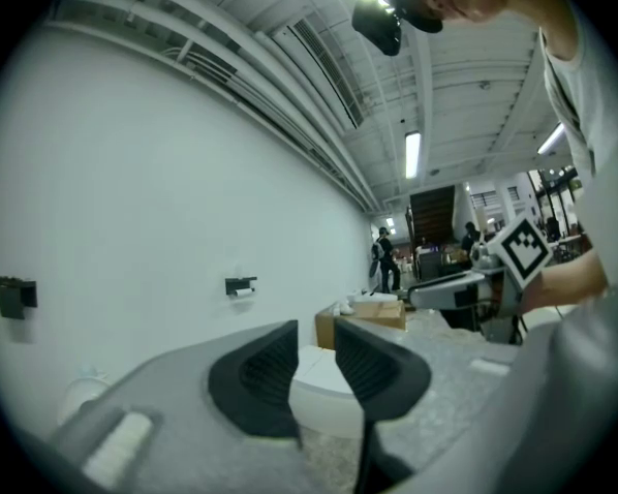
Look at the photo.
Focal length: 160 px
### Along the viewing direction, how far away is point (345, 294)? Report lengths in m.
2.27

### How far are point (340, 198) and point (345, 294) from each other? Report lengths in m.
1.60

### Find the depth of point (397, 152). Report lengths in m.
2.06

